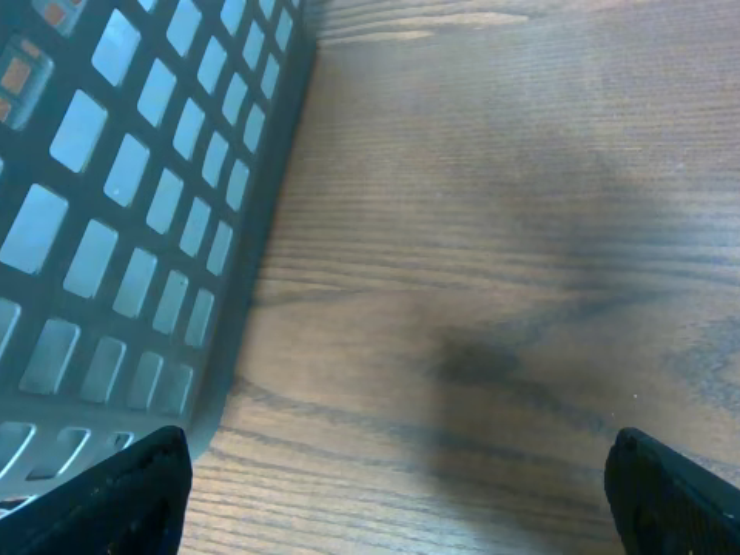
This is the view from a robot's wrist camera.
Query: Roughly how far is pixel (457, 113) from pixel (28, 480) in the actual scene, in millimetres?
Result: It's about 256 mm.
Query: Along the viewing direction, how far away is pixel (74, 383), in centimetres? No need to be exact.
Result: Estimated at 16 cm.
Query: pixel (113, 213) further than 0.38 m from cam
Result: No.
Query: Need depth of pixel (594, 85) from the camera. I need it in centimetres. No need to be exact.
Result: Close to 26 cm.
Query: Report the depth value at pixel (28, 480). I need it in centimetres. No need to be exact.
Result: 15 cm.
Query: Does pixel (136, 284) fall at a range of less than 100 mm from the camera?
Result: No.
